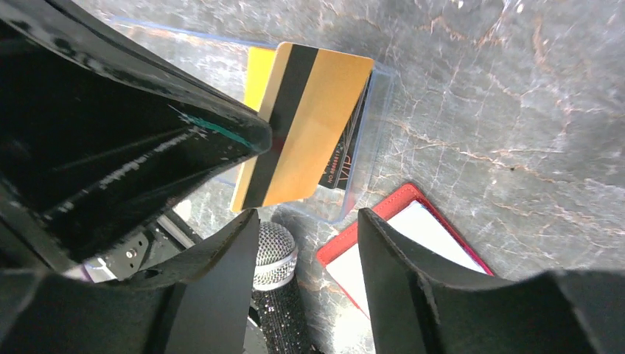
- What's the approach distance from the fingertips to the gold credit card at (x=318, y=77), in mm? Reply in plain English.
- Projected onto the approach axis, the distance from the fingertips to the gold credit card comes to 41 millimeters.
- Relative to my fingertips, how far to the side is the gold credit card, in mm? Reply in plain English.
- The lateral move that lines the hand up with the gold credit card is 4 millimeters to the right.
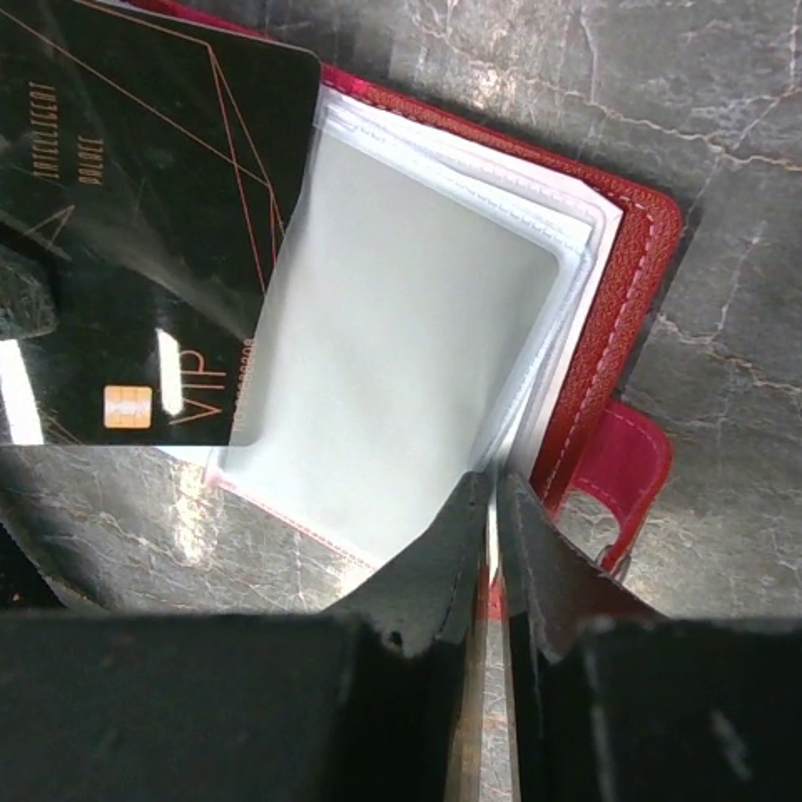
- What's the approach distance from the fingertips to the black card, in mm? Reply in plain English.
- Projected onto the approach axis, the distance from the fingertips to the black card comes to 29 millimeters.
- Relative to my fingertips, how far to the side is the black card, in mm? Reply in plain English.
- The lateral move that lines the hand up with the black card is 60 millimeters to the left.
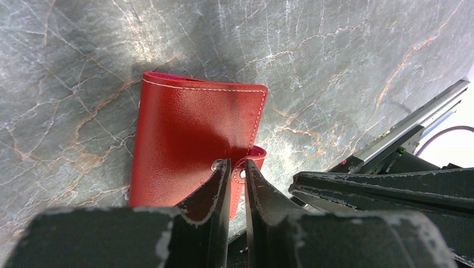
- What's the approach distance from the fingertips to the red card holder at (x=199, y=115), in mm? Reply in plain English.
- Projected onto the approach axis, the distance from the fingertips to the red card holder comes to 6 millimeters.
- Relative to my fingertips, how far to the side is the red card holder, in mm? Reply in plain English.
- The lateral move that lines the hand up with the red card holder is 19 millimeters to the left.
